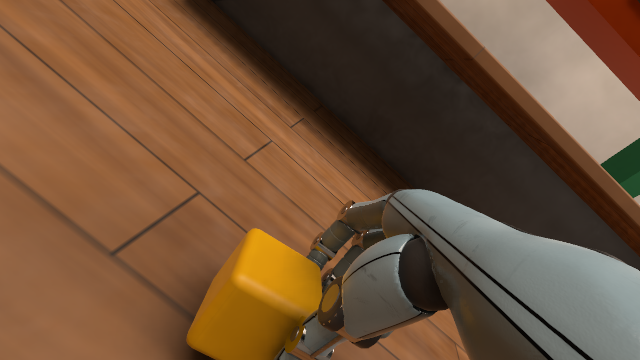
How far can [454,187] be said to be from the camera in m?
0.871

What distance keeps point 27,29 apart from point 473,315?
1.334 feet

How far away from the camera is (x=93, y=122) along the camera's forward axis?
0.841 ft

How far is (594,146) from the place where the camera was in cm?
211.2

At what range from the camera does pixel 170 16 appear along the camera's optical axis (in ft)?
1.769

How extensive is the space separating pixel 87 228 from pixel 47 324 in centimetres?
6.1

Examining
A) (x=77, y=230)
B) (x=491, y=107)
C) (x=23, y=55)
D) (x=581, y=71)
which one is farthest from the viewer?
(x=581, y=71)

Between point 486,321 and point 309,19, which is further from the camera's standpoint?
point 309,19

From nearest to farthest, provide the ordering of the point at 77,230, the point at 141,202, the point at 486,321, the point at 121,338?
the point at 486,321 < the point at 121,338 < the point at 77,230 < the point at 141,202

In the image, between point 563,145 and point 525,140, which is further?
point 525,140

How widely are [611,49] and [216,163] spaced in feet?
5.548

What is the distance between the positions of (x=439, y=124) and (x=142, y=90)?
70.9 cm

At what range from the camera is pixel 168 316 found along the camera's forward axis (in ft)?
0.622

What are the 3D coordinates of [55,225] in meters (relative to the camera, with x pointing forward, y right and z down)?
(0.182, -0.158, 0.027)

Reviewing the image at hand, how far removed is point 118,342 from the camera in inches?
6.43

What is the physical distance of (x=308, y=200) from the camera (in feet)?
1.354

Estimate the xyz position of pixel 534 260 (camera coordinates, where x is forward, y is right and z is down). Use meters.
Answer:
(0.064, 0.045, 0.017)

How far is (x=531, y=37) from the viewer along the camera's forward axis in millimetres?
1959

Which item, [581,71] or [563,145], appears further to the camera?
[581,71]

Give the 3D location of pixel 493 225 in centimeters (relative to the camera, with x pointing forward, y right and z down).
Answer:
(8.9, 5.1, 1.3)

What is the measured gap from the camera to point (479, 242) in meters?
0.080

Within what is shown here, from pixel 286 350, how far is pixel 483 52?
19.99 inches
